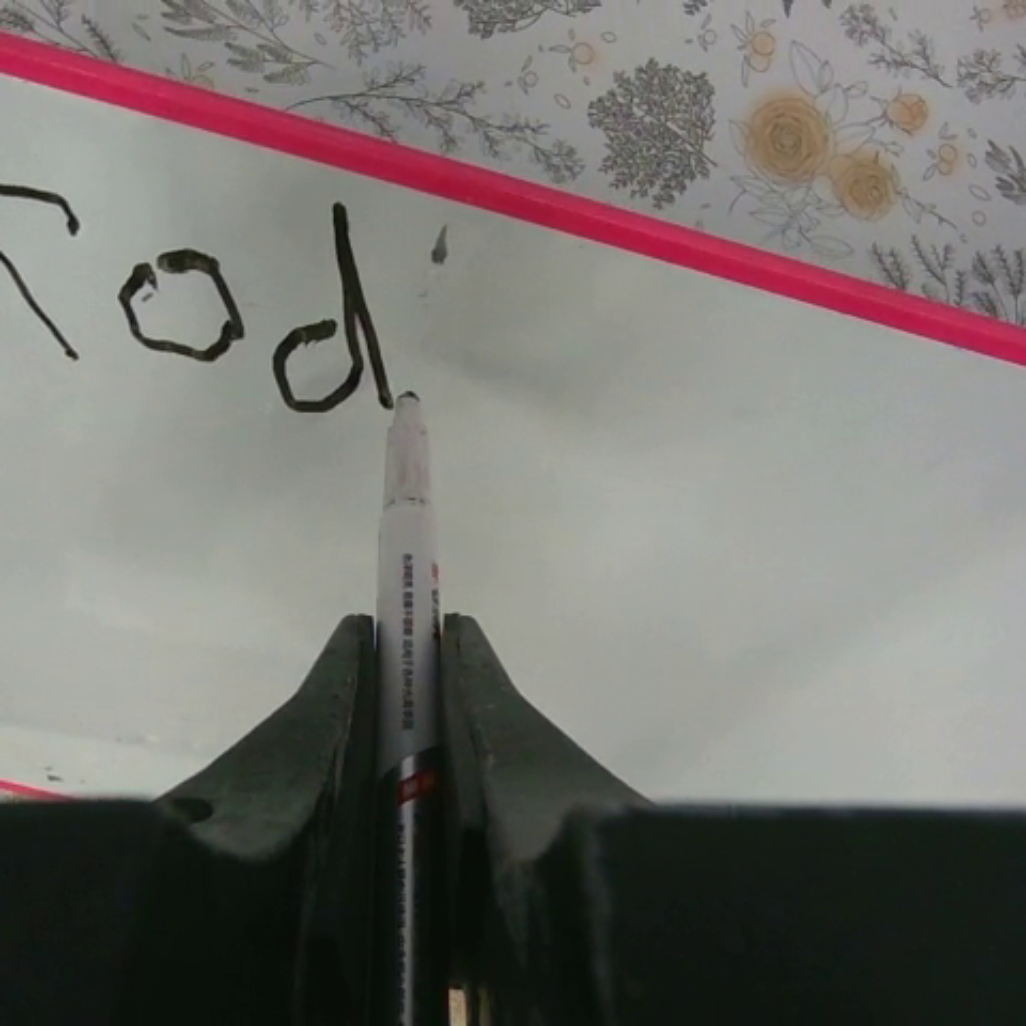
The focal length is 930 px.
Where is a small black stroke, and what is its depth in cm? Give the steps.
Location: (176, 261)
Endpoints: (158, 257), (201, 360)
Span in pixels = √((201 - 158)² + (360 - 257)²) = 112 px
Actual span ≈ 2.3 cm
Distance = focal length × actual span / span in pixels = 930 × 2.3 / 112 = 19.1 cm
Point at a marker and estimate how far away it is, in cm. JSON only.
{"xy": [409, 971], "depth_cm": 8.9}
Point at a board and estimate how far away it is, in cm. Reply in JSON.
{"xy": [875, 561], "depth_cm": 21.2}
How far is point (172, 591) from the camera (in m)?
0.26
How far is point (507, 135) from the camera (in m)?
0.39
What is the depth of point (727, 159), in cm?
40.1
